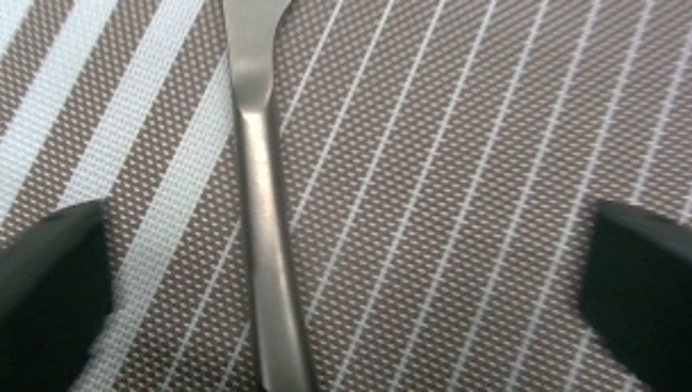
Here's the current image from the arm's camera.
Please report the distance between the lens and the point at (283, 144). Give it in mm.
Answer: The camera is 127 mm from the point at (283, 144).
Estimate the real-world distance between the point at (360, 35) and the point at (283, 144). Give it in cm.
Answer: Around 4 cm, point to point.
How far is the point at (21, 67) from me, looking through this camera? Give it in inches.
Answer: The point at (21, 67) sits about 5 in away.
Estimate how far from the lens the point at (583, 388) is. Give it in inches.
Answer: Roughly 5 in from the viewpoint.
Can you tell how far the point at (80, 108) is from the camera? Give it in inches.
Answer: Its depth is about 5 in.
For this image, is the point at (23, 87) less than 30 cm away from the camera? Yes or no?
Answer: Yes.
